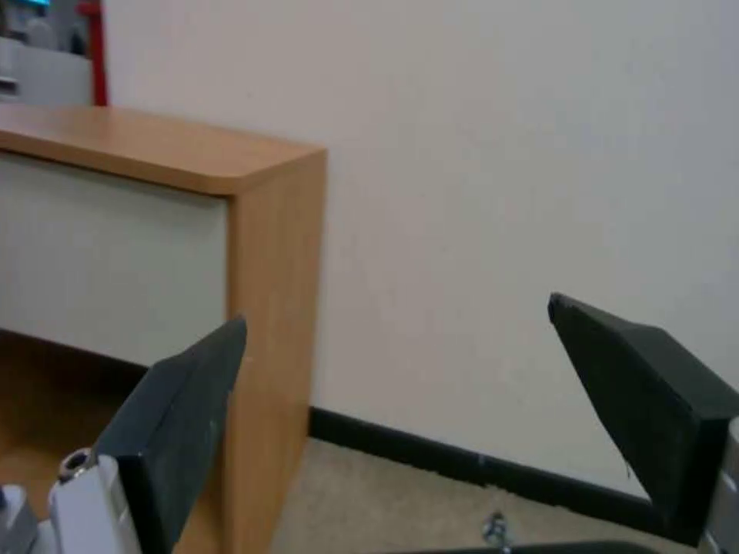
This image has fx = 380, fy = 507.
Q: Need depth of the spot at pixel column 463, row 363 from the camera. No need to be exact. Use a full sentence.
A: The z-distance from the camera to the spot at pixel column 463, row 363 is 76 centimeters.
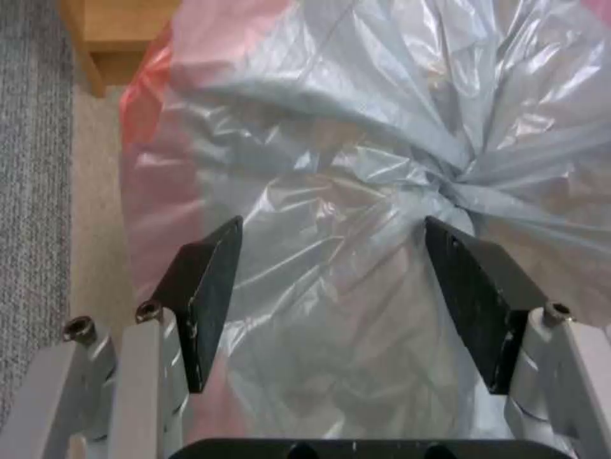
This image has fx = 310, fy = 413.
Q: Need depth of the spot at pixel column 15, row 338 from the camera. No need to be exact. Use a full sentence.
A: The z-distance from the camera to the spot at pixel column 15, row 338 is 33 centimeters.
